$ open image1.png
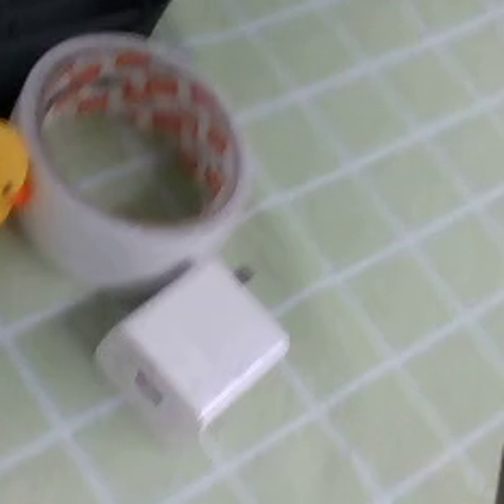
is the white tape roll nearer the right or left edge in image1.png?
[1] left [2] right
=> [1]
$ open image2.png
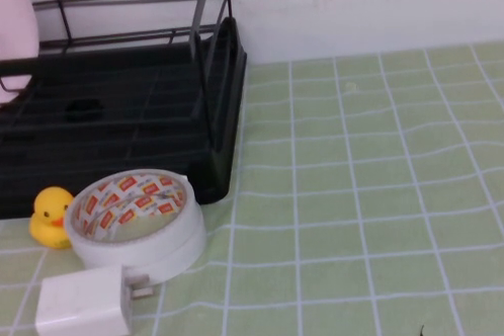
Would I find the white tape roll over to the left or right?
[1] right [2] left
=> [2]
